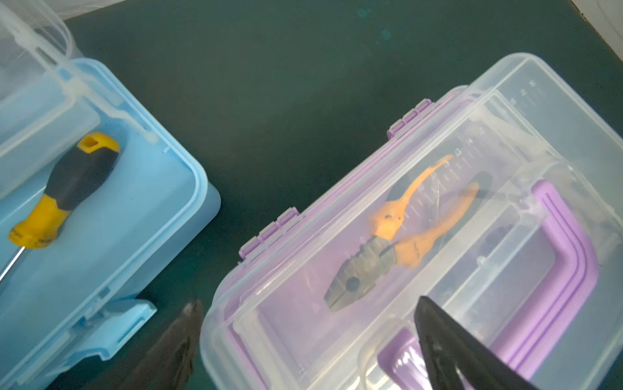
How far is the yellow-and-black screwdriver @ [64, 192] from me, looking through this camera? about 19.2 centimetres
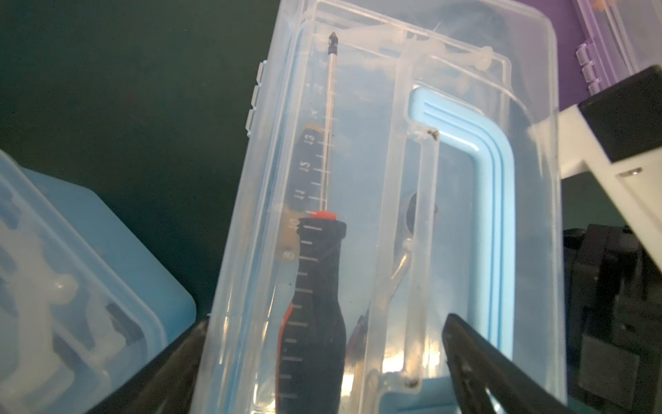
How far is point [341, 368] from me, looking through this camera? about 10.5 centimetres
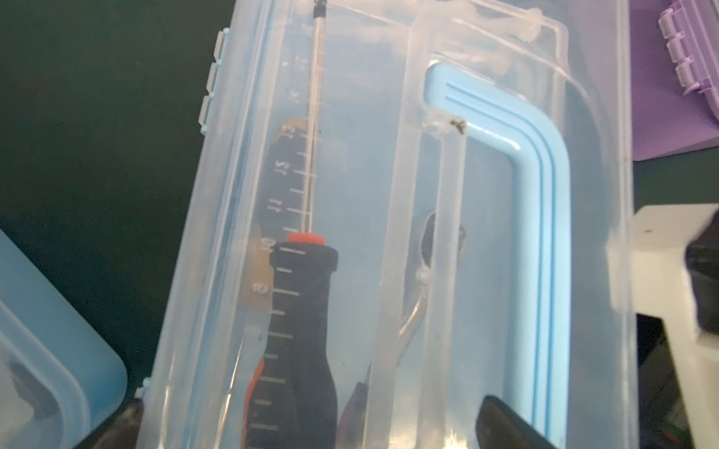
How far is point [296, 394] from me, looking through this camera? about 9.0 centimetres
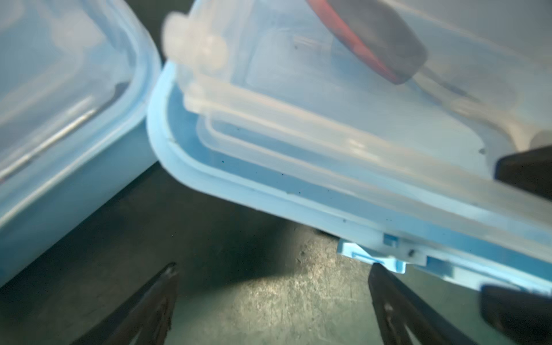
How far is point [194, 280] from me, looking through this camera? about 13.0 centimetres
